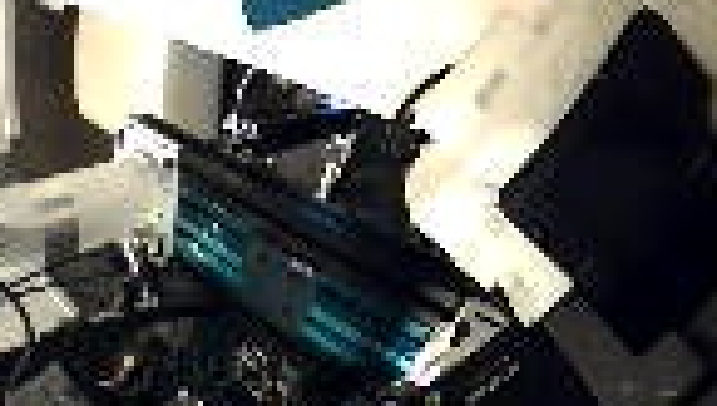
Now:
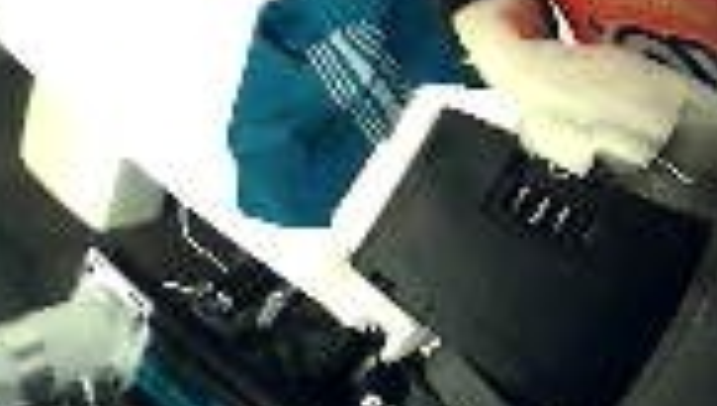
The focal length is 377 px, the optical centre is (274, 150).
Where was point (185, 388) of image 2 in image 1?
[222, 233]
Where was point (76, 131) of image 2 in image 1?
[121, 64]
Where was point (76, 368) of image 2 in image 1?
[110, 223]
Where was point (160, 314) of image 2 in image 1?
[189, 155]
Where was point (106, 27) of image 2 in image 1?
out of view
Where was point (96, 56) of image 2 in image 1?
out of view
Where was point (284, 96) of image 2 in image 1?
out of view
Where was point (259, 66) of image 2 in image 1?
out of view
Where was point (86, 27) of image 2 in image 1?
out of view
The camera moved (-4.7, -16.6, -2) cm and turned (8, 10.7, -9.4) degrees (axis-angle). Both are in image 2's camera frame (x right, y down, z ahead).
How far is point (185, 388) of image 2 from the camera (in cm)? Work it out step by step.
In image 1: (222, 233)
Lens distortion: too large to triangulate
Estimated depth: about 42.2 cm
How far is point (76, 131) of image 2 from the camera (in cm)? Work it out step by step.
In image 1: (121, 64)
Lens distortion: too large to triangulate
Estimated depth: about 116.5 cm
